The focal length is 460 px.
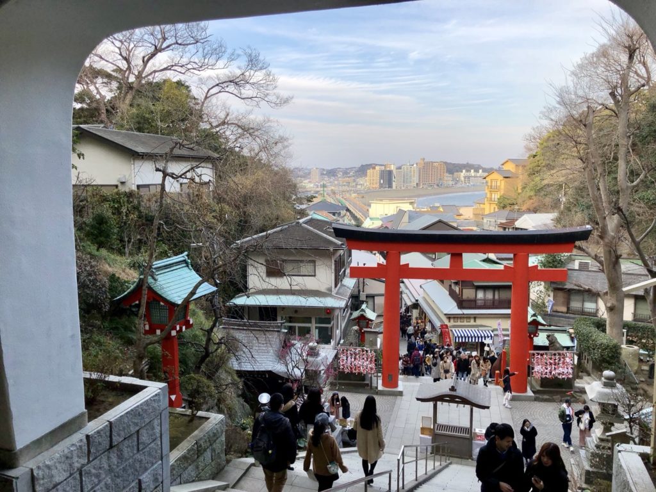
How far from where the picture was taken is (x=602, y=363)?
685 inches

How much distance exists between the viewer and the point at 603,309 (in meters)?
27.4

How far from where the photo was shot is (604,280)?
2700cm

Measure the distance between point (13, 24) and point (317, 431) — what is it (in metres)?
4.81

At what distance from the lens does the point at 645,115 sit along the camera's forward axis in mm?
20703

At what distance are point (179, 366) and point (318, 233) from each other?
12.0 metres

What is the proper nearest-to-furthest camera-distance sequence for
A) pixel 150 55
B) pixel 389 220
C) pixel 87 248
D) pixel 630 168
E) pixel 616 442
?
pixel 616 442, pixel 87 248, pixel 630 168, pixel 150 55, pixel 389 220

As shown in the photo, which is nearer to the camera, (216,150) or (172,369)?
(172,369)

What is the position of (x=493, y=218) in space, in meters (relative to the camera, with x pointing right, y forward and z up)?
(19.66, 54.59, 3.31)

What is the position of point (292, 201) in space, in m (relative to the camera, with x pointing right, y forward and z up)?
(-2.72, 35.19, 3.41)

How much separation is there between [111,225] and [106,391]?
11.2 m

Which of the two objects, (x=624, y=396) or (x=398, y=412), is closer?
(x=624, y=396)

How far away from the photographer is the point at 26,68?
3.02 m

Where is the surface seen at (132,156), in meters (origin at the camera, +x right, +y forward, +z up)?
(-8.50, 20.03, 3.89)

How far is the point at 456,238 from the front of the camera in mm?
15703

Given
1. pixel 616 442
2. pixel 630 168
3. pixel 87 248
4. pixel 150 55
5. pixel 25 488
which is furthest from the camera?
pixel 150 55

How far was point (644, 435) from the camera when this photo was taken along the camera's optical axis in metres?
7.40

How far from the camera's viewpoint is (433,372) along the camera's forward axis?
1739 centimetres

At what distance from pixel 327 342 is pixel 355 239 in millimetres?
8198

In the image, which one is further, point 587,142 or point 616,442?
point 587,142

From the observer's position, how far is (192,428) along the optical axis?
23.7ft

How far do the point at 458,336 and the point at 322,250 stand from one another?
8166 millimetres

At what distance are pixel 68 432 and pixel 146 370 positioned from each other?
6506 millimetres
